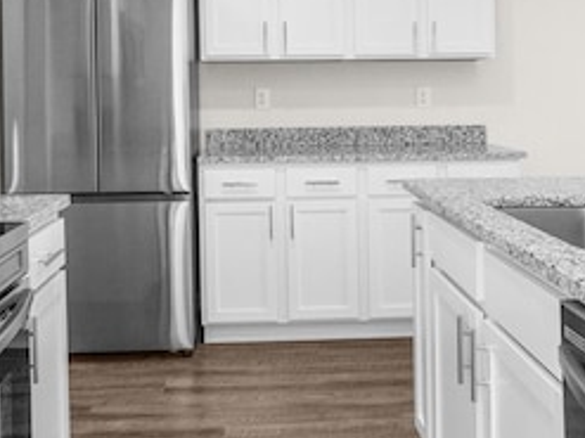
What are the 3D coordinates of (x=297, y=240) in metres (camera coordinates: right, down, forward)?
(0.02, 0.09, 4.05)

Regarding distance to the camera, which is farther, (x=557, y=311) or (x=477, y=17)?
(x=477, y=17)

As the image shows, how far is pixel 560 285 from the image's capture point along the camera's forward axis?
1.28 m

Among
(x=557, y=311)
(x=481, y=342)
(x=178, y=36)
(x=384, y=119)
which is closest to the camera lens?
(x=557, y=311)

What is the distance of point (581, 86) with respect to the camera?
15.3 ft

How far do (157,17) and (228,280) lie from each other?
1284 millimetres

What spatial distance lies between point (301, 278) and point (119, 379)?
97cm

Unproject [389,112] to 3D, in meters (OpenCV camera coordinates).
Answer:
(0.53, -0.59, 4.55)

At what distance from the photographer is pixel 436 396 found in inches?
95.2

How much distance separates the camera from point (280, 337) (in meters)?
4.19

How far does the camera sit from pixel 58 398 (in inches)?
93.0

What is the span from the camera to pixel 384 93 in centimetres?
453

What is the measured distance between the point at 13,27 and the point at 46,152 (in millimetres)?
585

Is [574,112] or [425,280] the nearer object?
[425,280]

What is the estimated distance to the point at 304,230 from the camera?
4046 millimetres

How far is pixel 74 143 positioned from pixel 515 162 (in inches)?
80.9

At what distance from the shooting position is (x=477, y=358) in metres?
1.89

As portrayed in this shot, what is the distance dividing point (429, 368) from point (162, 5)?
210 centimetres

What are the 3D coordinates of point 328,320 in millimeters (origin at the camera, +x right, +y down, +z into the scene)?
(171, 476, 4114)

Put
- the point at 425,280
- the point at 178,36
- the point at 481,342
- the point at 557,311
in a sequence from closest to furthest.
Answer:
the point at 557,311 < the point at 481,342 < the point at 425,280 < the point at 178,36

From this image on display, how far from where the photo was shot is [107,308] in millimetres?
3891

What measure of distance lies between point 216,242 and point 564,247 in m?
2.69
